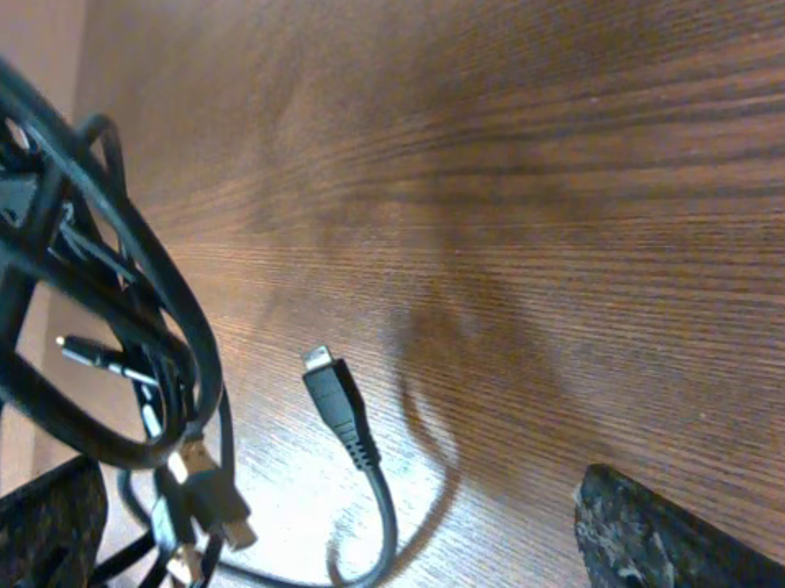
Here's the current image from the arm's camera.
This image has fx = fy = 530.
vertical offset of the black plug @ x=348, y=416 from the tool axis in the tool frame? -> 4.7 centimetres down
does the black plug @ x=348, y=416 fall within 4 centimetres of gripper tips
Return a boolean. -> false
